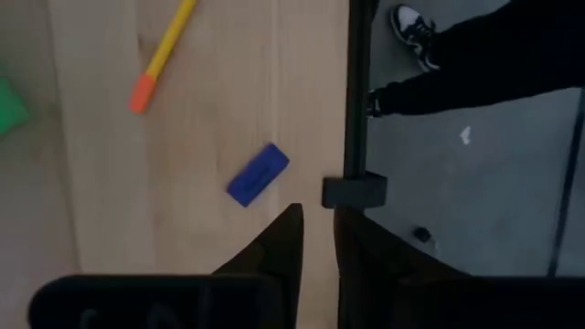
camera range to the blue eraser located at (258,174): 0.225 m.
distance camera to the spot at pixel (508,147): 1.448 m.
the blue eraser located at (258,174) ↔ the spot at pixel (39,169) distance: 0.139 m.
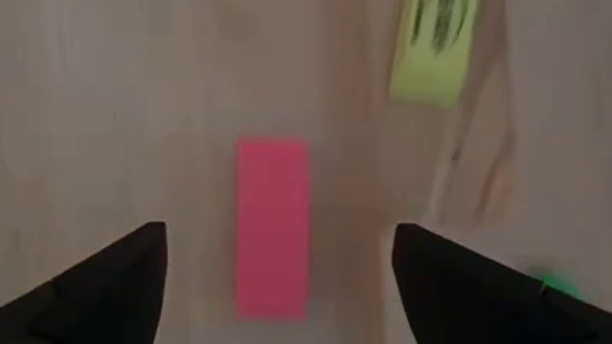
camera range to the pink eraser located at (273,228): 0.138 m.
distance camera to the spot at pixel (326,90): 0.144 m.
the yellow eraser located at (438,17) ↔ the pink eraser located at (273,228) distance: 0.080 m.
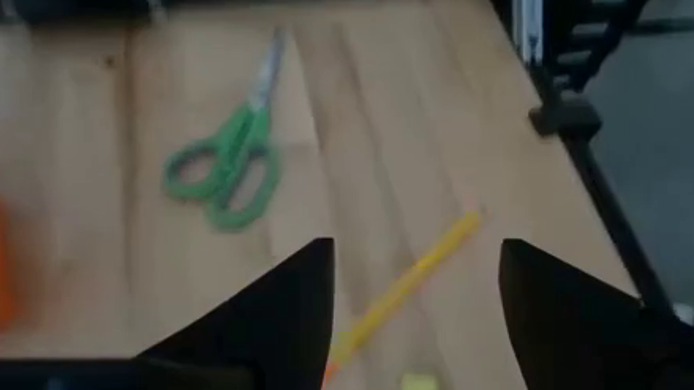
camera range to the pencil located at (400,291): 0.333 m.
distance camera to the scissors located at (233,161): 0.373 m.
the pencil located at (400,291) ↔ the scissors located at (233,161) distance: 0.150 m.
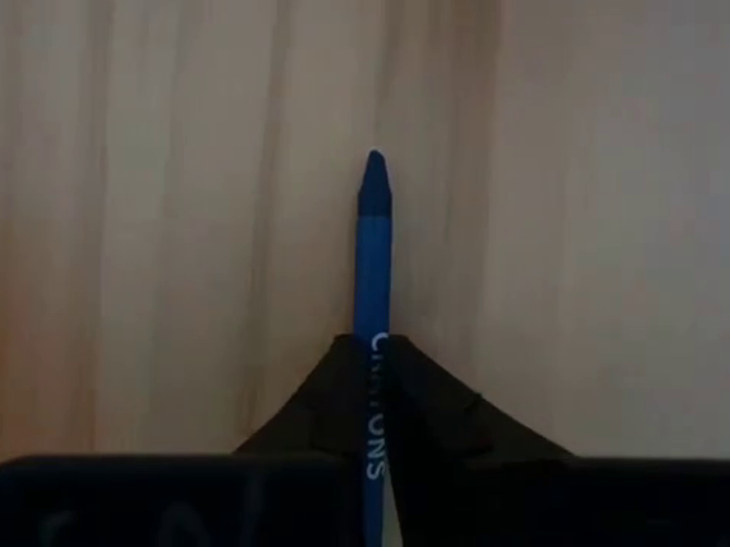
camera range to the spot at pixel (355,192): 0.112 m.
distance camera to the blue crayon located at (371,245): 0.104 m.
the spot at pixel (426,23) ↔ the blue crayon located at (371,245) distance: 0.055 m.
